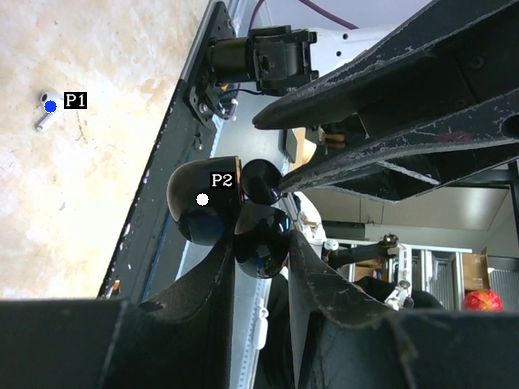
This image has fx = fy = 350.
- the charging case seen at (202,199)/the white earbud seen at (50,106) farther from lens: the white earbud
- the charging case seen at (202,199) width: 2.9 cm
